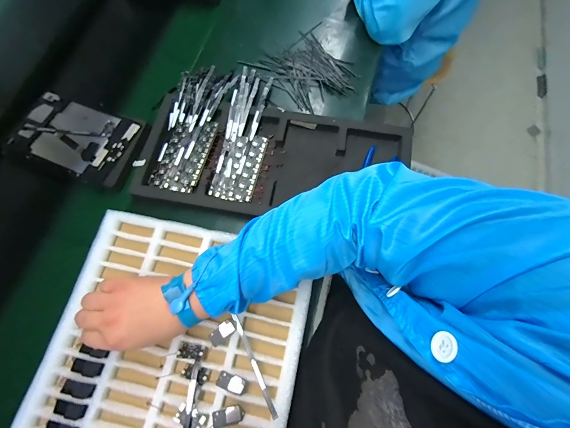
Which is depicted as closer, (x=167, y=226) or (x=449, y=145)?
(x=167, y=226)

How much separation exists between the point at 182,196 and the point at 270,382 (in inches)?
12.86

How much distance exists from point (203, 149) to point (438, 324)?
0.458 meters

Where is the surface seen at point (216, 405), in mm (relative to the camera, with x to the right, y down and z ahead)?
(-89, 248, 366)

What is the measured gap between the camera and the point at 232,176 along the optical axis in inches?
20.36

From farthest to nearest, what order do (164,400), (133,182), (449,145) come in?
(449,145) → (133,182) → (164,400)

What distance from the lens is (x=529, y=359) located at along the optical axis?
0.512 ft

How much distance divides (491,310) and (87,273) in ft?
1.640

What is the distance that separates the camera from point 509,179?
1412 millimetres

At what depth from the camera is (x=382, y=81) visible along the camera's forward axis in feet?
2.929

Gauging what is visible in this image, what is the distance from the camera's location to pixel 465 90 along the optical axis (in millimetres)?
1350

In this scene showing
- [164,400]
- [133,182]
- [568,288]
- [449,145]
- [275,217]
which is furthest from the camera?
[449,145]

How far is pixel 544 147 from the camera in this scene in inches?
55.03

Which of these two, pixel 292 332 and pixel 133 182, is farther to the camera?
pixel 133 182

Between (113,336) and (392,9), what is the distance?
735 mm

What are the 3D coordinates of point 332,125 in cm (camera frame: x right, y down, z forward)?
(9.0, -16.9, 54.1)

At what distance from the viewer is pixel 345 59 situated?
625 mm

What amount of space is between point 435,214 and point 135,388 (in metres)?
0.437

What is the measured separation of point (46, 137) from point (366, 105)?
64.6 centimetres

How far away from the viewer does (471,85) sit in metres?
1.329

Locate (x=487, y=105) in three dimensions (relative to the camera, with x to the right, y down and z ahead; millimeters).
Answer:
(966, -517, 1346)

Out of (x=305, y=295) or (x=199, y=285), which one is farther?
(x=305, y=295)

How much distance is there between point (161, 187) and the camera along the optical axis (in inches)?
19.96
